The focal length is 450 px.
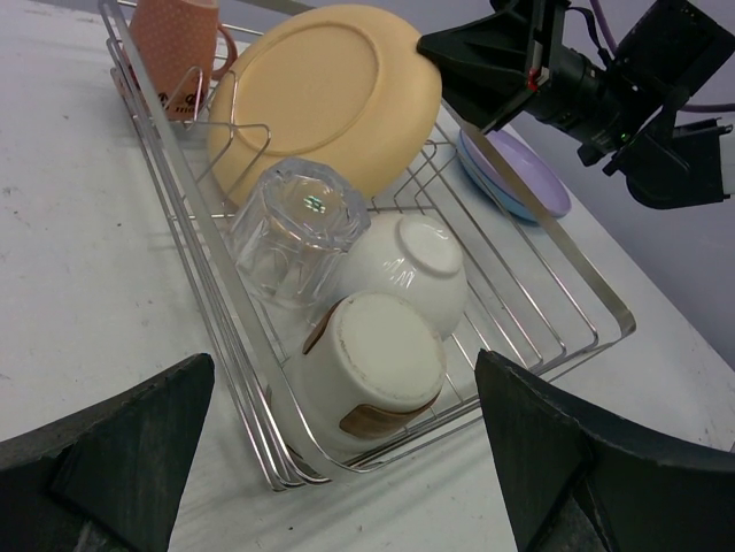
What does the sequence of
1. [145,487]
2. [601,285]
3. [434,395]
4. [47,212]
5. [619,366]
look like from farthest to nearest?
1. [619,366]
2. [601,285]
3. [47,212]
4. [434,395]
5. [145,487]

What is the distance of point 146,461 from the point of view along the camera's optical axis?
0.326 ft

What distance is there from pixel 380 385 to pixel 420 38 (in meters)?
0.260

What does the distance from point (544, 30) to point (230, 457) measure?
0.359 meters

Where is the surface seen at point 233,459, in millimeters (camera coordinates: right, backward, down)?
(-82, -258, 104)

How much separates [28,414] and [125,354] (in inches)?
2.13

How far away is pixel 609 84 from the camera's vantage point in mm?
352

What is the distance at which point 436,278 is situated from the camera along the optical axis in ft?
1.013

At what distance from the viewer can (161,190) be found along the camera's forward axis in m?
0.348

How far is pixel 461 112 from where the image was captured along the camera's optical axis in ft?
1.190

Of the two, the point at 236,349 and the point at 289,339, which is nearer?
the point at 236,349

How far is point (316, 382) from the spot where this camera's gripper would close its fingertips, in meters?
0.077

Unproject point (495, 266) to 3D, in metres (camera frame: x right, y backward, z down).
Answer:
(0.140, -0.519, -0.015)

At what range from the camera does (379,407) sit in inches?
7.99

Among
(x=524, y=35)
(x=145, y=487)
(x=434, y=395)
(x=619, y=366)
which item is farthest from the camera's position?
(x=619, y=366)

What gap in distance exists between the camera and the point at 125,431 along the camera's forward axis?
9.1 centimetres

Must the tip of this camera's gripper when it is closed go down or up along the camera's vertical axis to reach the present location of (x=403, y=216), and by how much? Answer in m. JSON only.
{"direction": "up", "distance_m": 0.071}

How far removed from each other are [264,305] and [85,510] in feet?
0.841

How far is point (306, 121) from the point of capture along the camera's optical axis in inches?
12.88

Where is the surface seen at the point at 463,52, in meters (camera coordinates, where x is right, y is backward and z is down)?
(0.065, -0.326, -0.166)

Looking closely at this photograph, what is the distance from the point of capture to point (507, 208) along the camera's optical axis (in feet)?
1.978

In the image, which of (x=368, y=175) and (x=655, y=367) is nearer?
(x=368, y=175)

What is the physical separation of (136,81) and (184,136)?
6.9 centimetres

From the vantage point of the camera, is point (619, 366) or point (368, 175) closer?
point (368, 175)

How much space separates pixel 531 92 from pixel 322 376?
26.1 cm

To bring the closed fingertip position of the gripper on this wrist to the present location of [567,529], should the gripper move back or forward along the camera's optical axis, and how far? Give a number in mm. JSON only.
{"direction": "back", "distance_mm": 63}

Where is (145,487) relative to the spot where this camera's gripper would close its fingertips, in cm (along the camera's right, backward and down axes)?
(-4.3, 4.9, 2.2)
